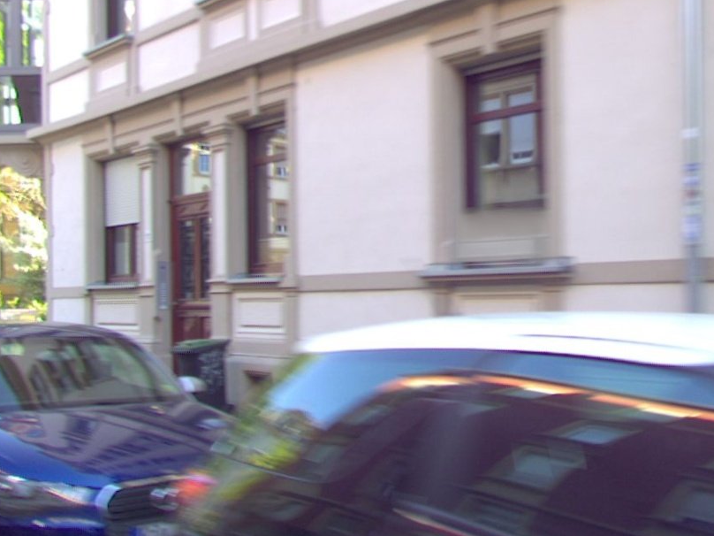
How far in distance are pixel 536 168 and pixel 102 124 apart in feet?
23.3

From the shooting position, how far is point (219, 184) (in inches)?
432

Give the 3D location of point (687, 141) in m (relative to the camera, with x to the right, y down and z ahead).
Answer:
(2.36, -0.89, 6.03)

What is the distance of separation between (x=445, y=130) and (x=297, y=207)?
2.30m

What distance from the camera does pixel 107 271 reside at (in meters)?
13.8

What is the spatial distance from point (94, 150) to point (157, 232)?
2.08m

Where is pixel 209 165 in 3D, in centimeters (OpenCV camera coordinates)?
(-171, -119, 1104)

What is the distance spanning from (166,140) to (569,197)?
260 inches

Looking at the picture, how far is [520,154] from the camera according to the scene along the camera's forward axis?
8.30 m

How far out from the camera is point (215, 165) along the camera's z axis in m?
11.0

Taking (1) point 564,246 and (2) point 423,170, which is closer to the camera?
(1) point 564,246

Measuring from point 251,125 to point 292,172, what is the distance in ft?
3.11

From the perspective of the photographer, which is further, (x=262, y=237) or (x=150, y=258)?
(x=150, y=258)

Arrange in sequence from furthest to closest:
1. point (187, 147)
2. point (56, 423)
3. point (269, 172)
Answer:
point (187, 147) → point (269, 172) → point (56, 423)

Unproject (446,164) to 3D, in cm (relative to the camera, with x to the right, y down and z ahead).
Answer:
(82, -90, 794)

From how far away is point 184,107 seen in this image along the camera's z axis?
11.4m

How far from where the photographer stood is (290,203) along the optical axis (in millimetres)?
11201

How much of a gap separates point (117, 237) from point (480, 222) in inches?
276

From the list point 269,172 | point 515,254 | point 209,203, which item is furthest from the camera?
point 209,203

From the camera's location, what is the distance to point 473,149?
8.03m

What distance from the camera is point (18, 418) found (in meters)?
6.97

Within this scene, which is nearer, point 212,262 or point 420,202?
point 420,202

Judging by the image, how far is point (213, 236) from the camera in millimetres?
10958
